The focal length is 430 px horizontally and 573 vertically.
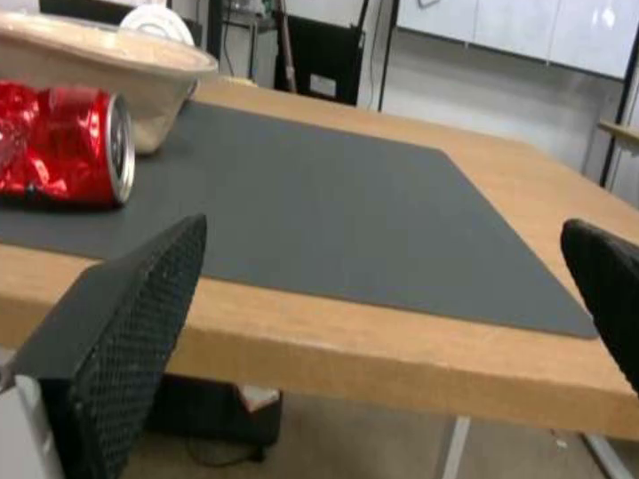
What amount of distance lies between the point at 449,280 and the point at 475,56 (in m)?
2.864

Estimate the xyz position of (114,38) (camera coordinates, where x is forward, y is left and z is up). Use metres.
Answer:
(0.416, 0.194, 0.144)

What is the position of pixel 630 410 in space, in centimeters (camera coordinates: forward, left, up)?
(19.0, -14.2, -5.8)

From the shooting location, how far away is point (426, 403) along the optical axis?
19.3cm

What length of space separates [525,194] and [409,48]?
252.8cm

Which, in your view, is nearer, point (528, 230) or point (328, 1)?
point (528, 230)

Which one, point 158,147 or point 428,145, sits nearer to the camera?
point 158,147

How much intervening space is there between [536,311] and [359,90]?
2.710 m

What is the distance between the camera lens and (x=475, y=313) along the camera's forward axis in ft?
0.767

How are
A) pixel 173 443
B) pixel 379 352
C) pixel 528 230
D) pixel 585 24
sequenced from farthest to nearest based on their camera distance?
pixel 585 24
pixel 173 443
pixel 528 230
pixel 379 352

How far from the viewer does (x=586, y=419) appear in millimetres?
192

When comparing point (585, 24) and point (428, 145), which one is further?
point (585, 24)

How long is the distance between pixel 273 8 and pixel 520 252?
2.502 m

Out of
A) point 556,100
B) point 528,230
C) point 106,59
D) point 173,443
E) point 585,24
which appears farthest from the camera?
point 556,100

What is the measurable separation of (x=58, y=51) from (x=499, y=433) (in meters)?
1.396

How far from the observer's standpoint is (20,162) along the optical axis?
0.804 ft

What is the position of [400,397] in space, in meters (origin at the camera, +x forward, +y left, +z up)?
(0.193, -0.036, -0.053)

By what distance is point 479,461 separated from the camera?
4.059ft

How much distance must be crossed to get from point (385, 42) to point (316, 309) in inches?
104.55

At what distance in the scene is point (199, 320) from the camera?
195 millimetres

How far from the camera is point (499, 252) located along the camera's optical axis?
30.9 cm

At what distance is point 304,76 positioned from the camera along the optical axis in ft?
8.963

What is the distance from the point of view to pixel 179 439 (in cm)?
115.3
